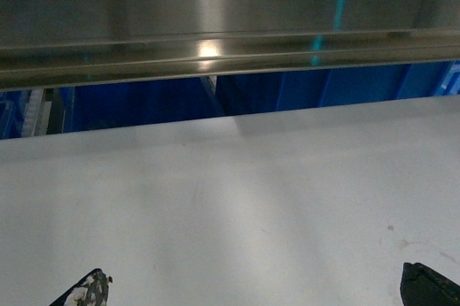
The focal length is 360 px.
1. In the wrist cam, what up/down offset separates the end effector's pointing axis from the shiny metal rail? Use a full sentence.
In the wrist view, the vertical jog that puts the tool tip in line with the shiny metal rail is 4.3 cm up.
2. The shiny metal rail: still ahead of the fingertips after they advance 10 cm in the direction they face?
yes
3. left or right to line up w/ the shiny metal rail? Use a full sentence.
Aligning the TCP with the shiny metal rail requires a shift to the left.
